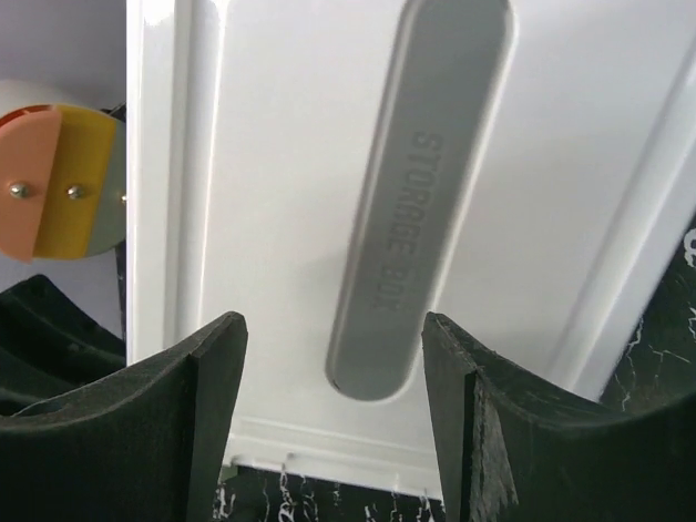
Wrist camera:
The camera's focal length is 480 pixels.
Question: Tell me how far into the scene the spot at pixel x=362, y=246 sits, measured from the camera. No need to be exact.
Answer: Roughly 19 centimeters from the viewpoint.

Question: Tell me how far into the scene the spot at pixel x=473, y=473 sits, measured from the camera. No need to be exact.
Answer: Roughly 9 centimeters from the viewpoint.

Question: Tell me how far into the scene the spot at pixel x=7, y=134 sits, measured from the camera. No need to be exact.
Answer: Roughly 59 centimeters from the viewpoint.

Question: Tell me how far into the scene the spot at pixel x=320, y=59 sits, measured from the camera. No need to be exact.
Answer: Roughly 16 centimeters from the viewpoint.

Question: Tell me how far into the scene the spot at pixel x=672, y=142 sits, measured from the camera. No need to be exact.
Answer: Roughly 16 centimeters from the viewpoint.

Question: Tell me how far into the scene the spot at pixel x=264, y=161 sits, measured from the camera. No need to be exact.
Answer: Roughly 18 centimeters from the viewpoint.

